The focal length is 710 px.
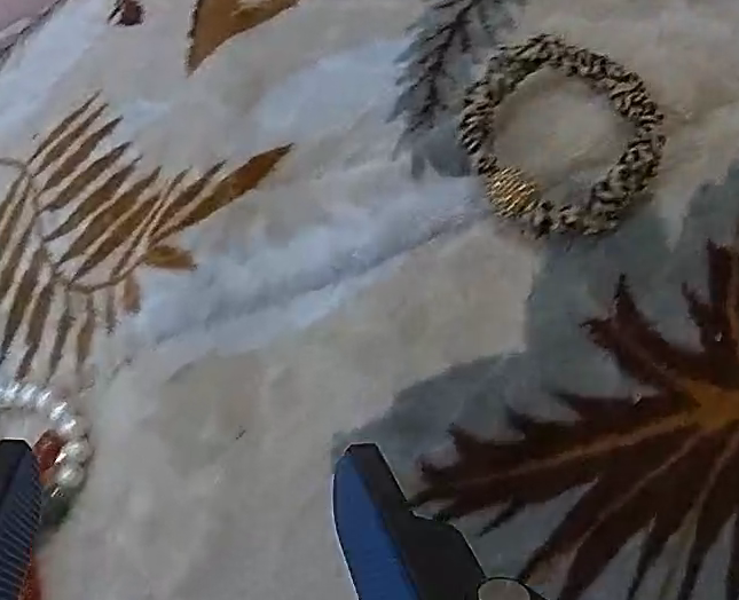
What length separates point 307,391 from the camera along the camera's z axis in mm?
196

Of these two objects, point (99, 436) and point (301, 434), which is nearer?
point (301, 434)

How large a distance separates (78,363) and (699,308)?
0.20m

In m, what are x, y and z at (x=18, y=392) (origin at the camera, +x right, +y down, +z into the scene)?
(-0.128, 0.036, 0.236)

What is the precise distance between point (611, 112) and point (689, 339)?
0.223ft

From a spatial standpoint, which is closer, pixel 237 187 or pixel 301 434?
pixel 301 434

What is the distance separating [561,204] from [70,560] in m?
0.18

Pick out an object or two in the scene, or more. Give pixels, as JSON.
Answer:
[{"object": "gold-and-black woven bracelet", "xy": [565, 139]}]

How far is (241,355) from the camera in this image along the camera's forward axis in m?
0.21

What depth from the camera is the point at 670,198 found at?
6.92 inches

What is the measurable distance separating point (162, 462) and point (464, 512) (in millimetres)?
94

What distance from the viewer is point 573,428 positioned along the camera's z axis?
0.535 feet

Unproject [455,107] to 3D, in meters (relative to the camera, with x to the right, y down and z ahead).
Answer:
(0.029, -0.060, 0.219)

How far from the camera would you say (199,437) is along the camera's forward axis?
202 mm

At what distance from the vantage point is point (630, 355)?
16.5cm

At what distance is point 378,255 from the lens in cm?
20.6

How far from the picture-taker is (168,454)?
0.667 feet

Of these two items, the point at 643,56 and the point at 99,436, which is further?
the point at 99,436
